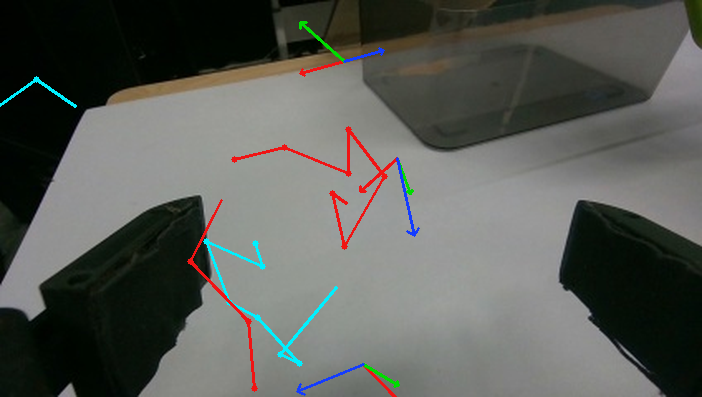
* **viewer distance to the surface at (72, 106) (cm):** 114
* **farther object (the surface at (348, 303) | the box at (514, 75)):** box at (514, 75)
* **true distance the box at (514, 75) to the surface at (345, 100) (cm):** 15
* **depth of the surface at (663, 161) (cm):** 25
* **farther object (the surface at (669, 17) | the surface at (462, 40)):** surface at (669, 17)
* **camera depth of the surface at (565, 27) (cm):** 24
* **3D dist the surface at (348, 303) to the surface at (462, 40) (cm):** 17
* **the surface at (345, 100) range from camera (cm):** 35
